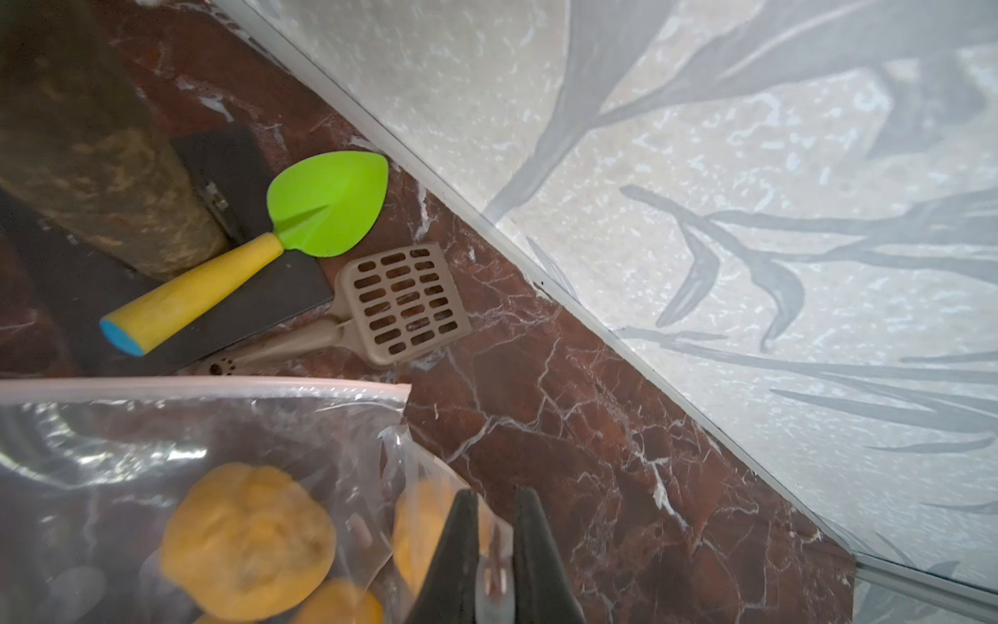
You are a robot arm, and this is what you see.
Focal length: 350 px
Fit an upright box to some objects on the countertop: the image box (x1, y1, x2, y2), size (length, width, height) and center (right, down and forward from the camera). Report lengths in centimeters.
- brown litter scoop: [198, 243, 471, 375], [18.4, 8.3, 2.6], [-11.6, 0.8, 26.8] cm

